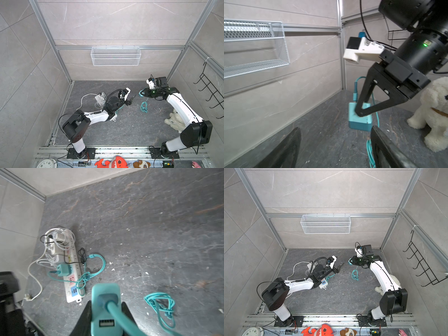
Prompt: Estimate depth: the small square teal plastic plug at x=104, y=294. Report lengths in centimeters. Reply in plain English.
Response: The depth is 8.2 centimetres.

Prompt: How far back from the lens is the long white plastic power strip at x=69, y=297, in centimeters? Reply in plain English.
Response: Roughly 37.2 centimetres from the viewpoint.

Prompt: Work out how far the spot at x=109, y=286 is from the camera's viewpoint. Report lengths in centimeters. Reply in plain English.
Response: The spot at x=109, y=286 sits about 8.5 centimetres away.

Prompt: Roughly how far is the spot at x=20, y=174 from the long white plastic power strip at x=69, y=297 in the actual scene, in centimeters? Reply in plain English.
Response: The distance is about 70.0 centimetres.

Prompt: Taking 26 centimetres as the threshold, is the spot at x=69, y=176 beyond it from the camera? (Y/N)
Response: Y

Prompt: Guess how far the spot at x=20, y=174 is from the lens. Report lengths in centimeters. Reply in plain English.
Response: That's 51.7 centimetres.

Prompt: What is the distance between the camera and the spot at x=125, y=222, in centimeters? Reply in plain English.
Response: It's roughly 34.2 centimetres from the lens.

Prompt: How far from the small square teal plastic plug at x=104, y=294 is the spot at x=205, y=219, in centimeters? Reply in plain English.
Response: Approximately 31.3 centimetres.

